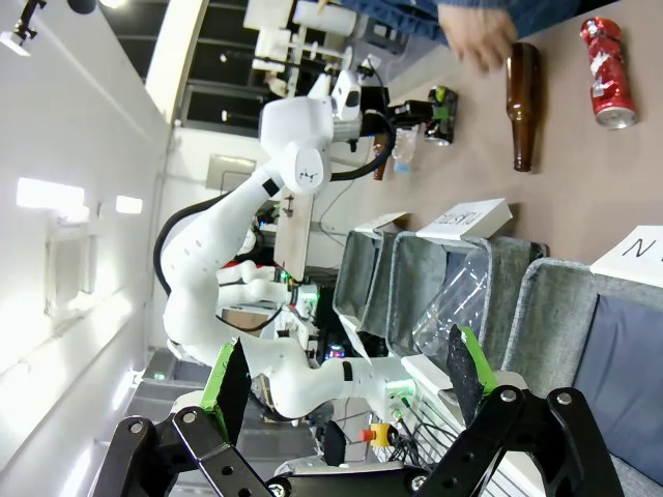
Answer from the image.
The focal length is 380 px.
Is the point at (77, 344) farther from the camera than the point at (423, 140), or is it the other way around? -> point at (77, 344)
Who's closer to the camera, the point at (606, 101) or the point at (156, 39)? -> point at (606, 101)
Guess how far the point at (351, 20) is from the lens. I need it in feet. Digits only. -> 12.8
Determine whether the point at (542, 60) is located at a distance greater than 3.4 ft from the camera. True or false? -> False.
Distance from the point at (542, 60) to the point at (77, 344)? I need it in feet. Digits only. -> 11.1
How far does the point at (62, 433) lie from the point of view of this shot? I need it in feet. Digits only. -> 7.0
